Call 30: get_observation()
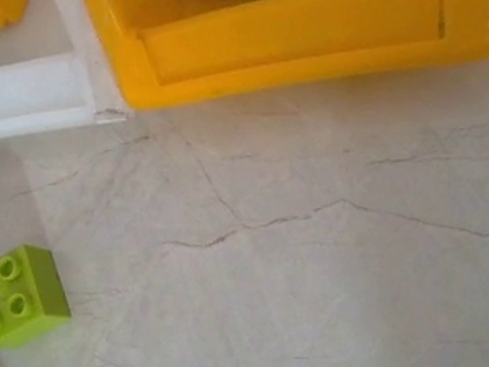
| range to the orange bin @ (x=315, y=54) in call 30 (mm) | 203 |
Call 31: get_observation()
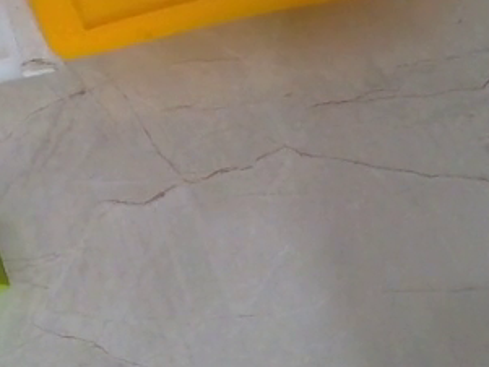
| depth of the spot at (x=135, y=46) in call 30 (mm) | 210 |
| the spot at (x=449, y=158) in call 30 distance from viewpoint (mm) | 219 |
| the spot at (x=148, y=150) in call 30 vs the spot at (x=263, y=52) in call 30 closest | spot at (x=263, y=52) in call 30 |
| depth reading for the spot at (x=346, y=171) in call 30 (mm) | 228 |
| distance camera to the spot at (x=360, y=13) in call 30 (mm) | 195 |
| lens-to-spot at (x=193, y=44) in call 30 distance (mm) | 209 |
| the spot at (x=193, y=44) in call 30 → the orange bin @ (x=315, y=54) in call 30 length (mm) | 39 |
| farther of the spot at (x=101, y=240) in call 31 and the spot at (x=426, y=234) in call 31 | spot at (x=101, y=240) in call 31 |
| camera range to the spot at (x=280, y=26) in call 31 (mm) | 219 |
